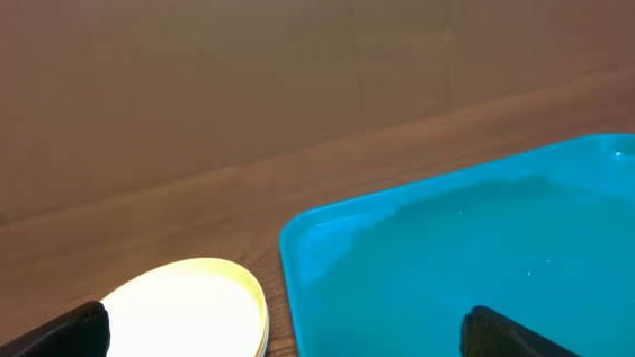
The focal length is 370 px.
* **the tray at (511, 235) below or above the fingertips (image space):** Above.
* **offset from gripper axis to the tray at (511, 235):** Right by 20 cm / down by 11 cm.
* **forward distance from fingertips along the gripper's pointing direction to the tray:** 21 cm.
